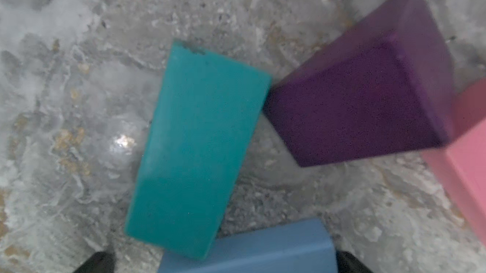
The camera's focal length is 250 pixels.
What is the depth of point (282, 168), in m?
0.09
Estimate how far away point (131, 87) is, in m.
0.09
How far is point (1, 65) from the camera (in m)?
0.08
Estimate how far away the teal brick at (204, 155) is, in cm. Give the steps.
Physical size ≈ 2.8 cm
Edges: (148, 136), (239, 168)
Apparent size = √((239 - 148)² + (168 - 136)²) = 96 px
Depth = focal length × physical size / apparent size = 250 × 2.8 / 96 = 7.3 cm
